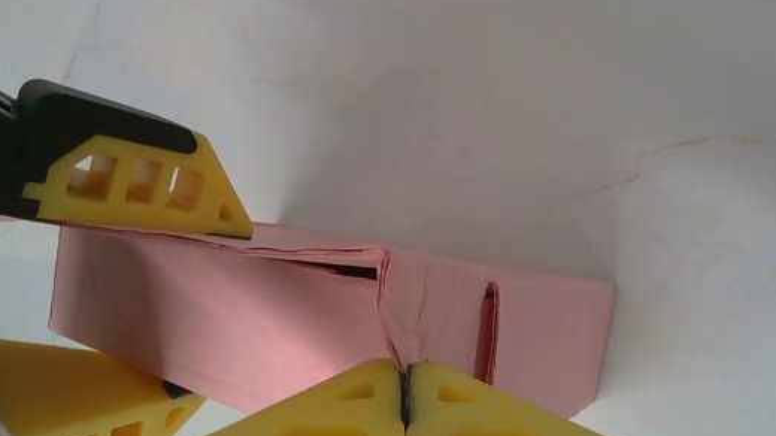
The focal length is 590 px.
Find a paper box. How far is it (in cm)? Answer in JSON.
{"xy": [226, 309], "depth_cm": 13.8}
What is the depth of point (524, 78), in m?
0.228
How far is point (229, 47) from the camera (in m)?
0.321
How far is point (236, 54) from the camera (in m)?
0.316
